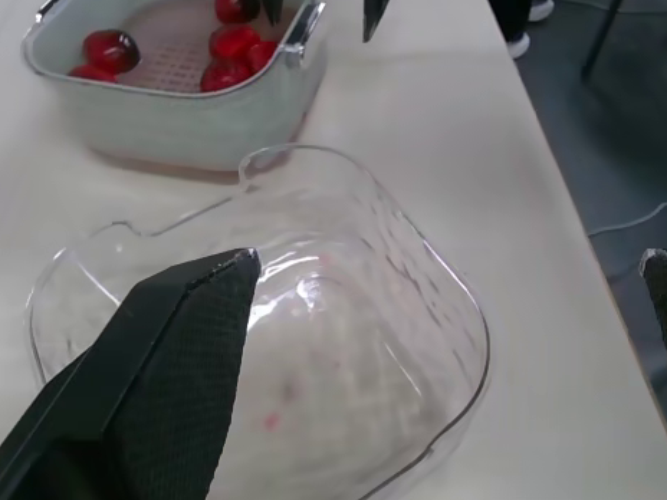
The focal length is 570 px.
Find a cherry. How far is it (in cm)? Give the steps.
Pixel: (112, 52)
Opposite edges: (107, 30), (116, 74)
Apparent size = √((116 − 107)² + (74 − 30)²) = 45 px
True size ≈ 2.7 cm
Depth = focal length × true size ÷ apparent size = 570 × 2.7 ÷ 45 = 34.2 cm
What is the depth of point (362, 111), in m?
0.38
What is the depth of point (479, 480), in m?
0.24
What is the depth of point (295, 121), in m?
0.35
